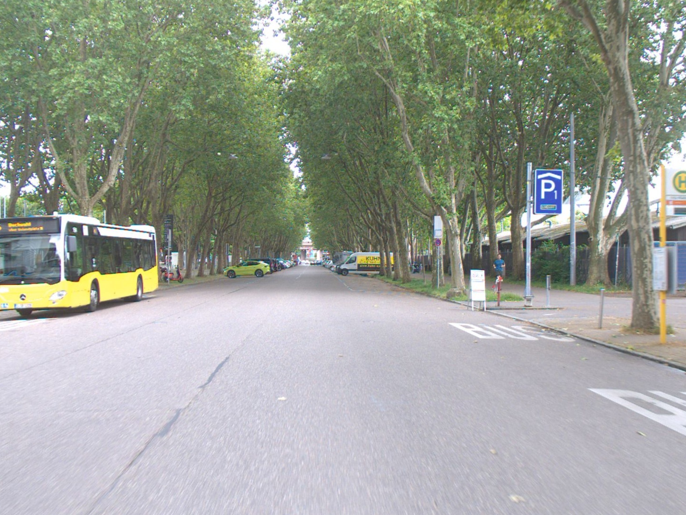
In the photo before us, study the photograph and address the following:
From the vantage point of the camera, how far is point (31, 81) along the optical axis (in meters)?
39.1

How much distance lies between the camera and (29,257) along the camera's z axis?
24.2 metres

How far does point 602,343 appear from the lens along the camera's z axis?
52.0ft

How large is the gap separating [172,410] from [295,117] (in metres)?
35.5

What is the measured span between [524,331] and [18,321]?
567 inches

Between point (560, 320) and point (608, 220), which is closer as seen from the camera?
point (560, 320)

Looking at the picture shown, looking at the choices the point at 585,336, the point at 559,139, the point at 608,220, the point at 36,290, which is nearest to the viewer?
the point at 585,336

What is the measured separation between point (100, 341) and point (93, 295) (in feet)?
33.2

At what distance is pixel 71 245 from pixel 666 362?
55.4 feet

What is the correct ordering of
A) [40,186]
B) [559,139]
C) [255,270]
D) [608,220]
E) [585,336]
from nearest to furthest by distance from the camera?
[585,336]
[608,220]
[559,139]
[40,186]
[255,270]

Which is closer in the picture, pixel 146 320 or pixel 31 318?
pixel 146 320

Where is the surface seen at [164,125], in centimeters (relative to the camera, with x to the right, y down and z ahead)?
(-1118, -785, 4766)

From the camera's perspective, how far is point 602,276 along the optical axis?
38944 millimetres

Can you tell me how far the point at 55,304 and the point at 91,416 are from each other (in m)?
16.2

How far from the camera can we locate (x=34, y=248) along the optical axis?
22830 mm

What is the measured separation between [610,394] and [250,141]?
43.9m

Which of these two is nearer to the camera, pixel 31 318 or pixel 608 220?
pixel 31 318

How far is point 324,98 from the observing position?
44.2 metres

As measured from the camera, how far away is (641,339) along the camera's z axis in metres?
15.9

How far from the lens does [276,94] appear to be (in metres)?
42.9

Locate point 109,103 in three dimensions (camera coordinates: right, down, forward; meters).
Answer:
(-10.38, -6.52, 33.77)

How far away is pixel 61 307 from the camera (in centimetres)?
2252

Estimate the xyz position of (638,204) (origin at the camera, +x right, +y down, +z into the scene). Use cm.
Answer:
(662, -114, 1718)
